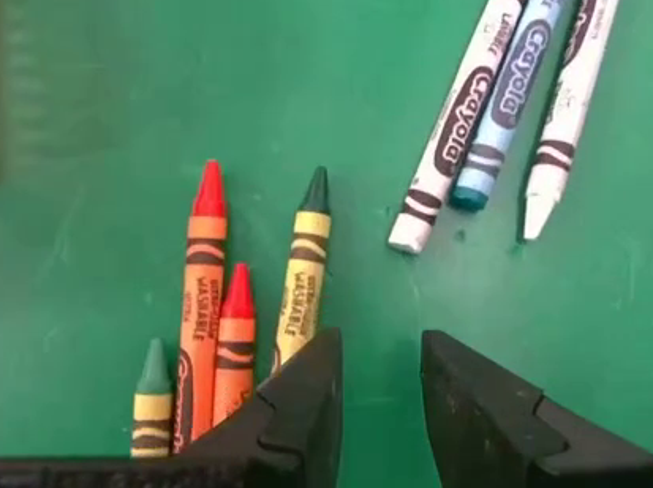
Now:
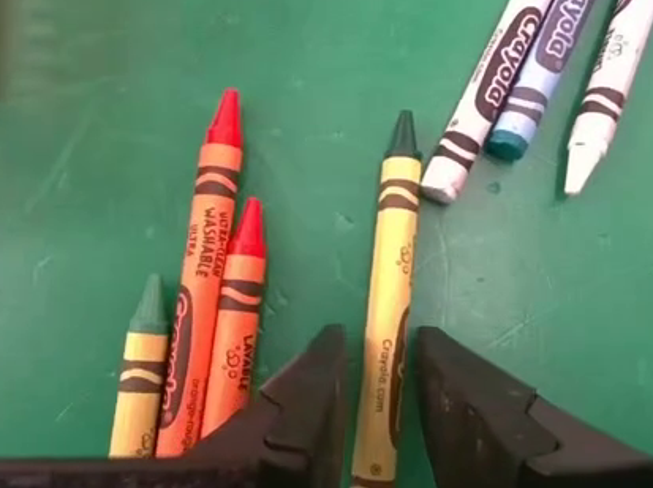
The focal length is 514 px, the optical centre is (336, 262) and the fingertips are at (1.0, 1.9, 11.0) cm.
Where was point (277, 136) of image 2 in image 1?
[259, 201]
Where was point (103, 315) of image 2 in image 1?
[111, 378]
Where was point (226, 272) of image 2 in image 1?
[221, 334]
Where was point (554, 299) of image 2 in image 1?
[520, 337]
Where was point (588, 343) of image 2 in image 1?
[553, 375]
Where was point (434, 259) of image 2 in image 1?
[408, 308]
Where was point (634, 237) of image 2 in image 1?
[590, 276]
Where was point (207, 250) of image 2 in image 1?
[202, 315]
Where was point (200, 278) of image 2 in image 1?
[197, 342]
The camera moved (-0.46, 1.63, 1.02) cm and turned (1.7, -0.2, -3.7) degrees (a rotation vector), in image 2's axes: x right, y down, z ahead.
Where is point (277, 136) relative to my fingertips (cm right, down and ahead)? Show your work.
Match in image 1: (259, 201)
Lens distortion: small
With the camera's turn undone = (259, 201) rotated by (-1.7, 0.2, 3.7) degrees = (265, 212)
Disparity in y = 212 − 136 = 76 px
Pixels from centre = 212 − 262 = -50 px
Depth = (focal length × move down − pixels from centre × move ahead) / disparity = (514 × 1.63 − (-50) × 1.02) / 76 = (837.82 − (-51)) / 76 = 888.82 / 76 = 11.7 cm
Right of the camera = (x − centre x) × depth / focal length = (277 − 336) × 11.7 / 514 = -1.3 cm
Down from the camera = (y − centre y) × depth / focal length = (136 − 262) × 11.7 / 514 = -2.9 cm
From the fingertips = (right, down, depth) − fingertips = (-1.3, -2.9, 11.7) − (1.0, 1.9, 11.0) = (-2.3, -4.8, 0.7) cm
Is that point where the fingertips would close? no
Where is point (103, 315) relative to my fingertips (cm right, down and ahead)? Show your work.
Match in image 1: (111, 378)
Lens distortion: small
With the camera's turn undone = (111, 378) rotated by (-1.7, 0.2, 3.7) degrees = (104, 379)
Disparity in y = 379 − 315 = 64 px
Pixels from centre = 379 − 262 = 117 px
Depth = (focal length × move down − pixels from centre × move ahead) / disparity = (514 × 1.63 − 117 × 1.02) / 64 = (837.82 − 119.34) / 64 = 718.48 / 64 = 11.2 cm
Right of the camera = (x − centre x) × depth / focal length = (103 − 336) × 11.2 / 514 = -5.1 cm
Down from the camera = (y − centre y) × depth / focal length = (315 − 262) × 11.2 / 514 = 1.2 cm
From the fingertips = (right, down, depth) − fingertips = (-5.1, 1.2, 11.2) − (1.0, 1.9, 11.0) = (-6.1, -0.7, 0.2) cm
Is that point where the fingertips would close? no
